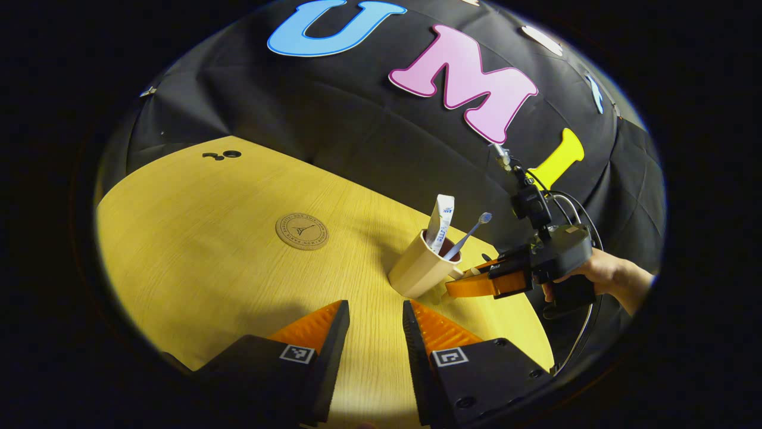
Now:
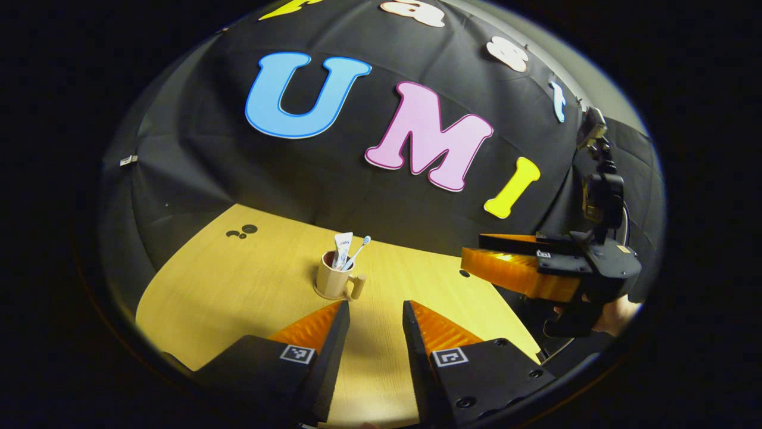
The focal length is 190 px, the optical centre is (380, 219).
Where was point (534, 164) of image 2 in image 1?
[579, 141]
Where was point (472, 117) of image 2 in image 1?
[515, 70]
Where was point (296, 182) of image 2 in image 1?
[300, 106]
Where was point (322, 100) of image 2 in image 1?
[350, 27]
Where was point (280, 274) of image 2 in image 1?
[238, 200]
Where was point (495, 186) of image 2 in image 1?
[538, 153]
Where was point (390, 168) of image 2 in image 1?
[418, 94]
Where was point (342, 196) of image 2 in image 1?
[352, 126]
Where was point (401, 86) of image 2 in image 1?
[438, 26]
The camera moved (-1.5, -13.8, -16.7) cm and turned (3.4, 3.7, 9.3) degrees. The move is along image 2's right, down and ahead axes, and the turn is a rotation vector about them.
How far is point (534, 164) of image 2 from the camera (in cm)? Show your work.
Match in image 1: (579, 141)
Lens distortion: too large to triangulate
Depth ≈ 55.0 cm
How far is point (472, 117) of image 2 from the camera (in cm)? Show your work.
Match in image 1: (515, 70)
Lens distortion: too large to triangulate
Depth ≈ 46.2 cm
